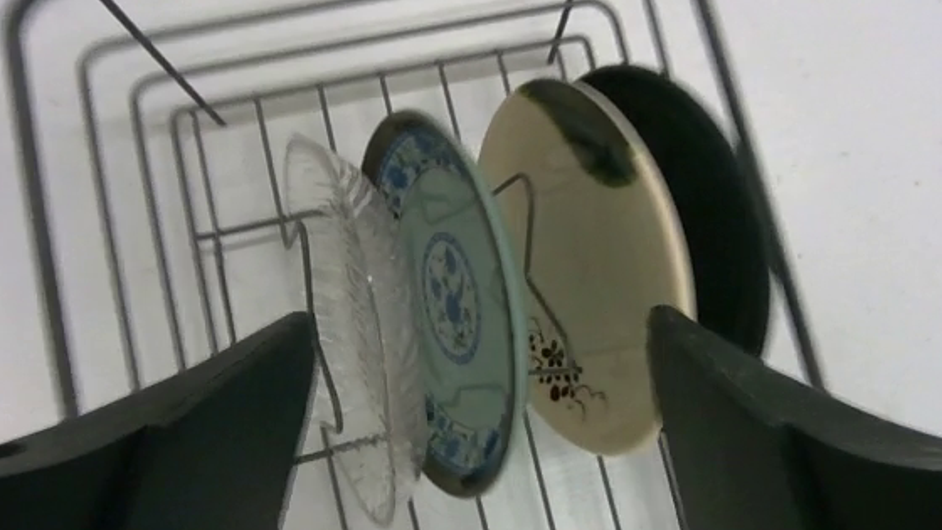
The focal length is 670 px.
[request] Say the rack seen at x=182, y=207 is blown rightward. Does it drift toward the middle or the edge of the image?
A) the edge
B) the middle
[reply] B
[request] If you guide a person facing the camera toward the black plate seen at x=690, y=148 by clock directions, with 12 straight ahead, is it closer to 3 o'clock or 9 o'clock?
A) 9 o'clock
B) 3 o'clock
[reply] A
